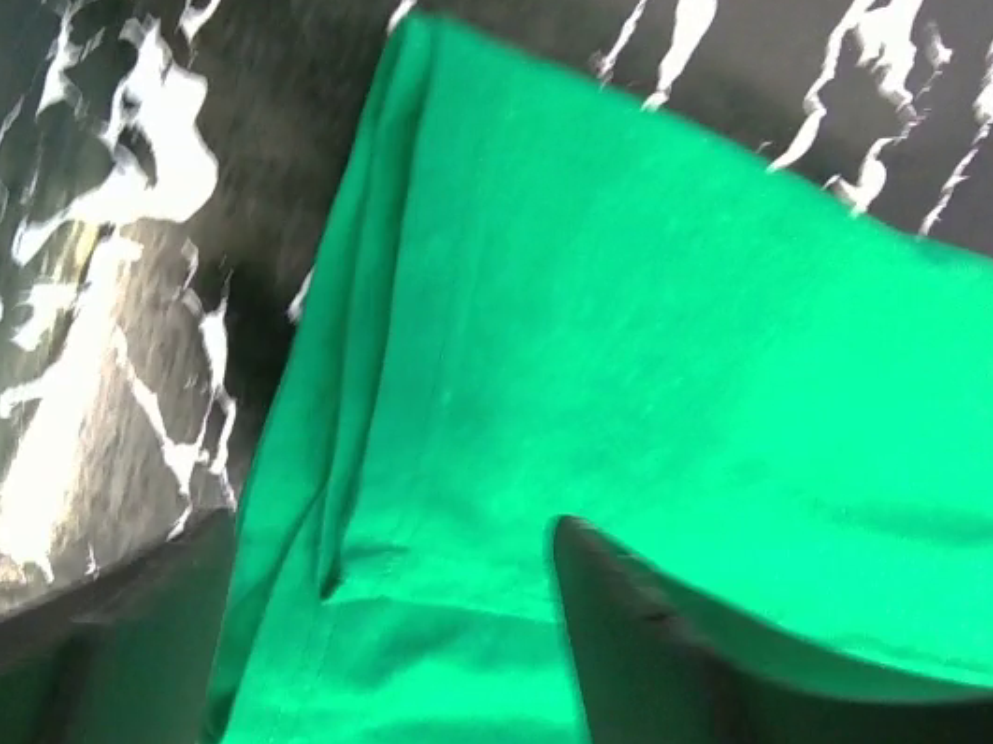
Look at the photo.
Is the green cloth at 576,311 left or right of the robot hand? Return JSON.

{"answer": "right"}

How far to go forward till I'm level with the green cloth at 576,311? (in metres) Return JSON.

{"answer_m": 0.063}

